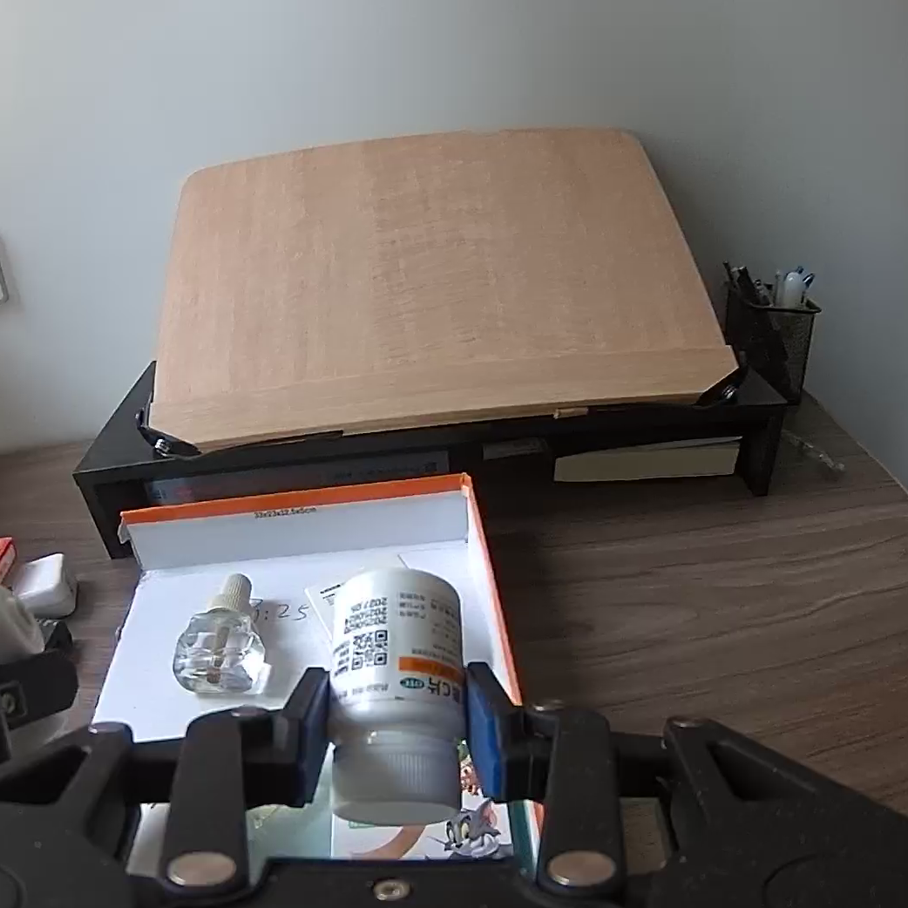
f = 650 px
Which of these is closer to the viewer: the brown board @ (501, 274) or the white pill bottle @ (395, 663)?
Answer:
the white pill bottle
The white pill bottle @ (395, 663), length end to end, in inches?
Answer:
approximately 2 in
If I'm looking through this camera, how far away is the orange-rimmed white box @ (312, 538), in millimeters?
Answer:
approximately 410 mm
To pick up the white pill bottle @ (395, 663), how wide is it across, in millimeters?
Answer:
approximately 26 mm
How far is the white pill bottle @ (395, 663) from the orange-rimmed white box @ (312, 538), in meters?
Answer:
approximately 0.29 m
